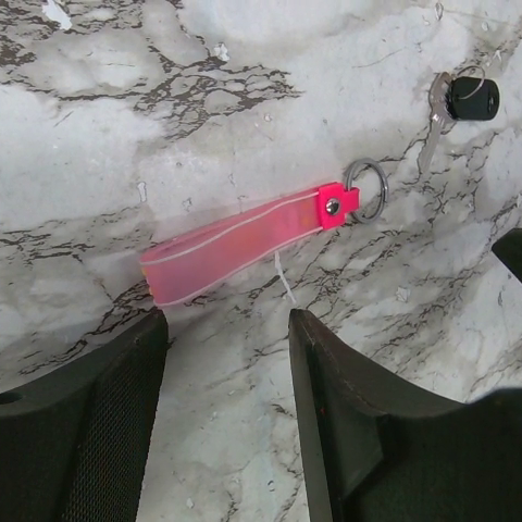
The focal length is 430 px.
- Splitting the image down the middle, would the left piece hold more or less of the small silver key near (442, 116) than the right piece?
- Less
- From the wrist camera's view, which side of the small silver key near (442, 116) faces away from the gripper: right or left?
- Right
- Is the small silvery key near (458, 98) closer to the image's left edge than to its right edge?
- No
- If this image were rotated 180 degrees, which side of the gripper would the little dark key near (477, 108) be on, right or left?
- Left
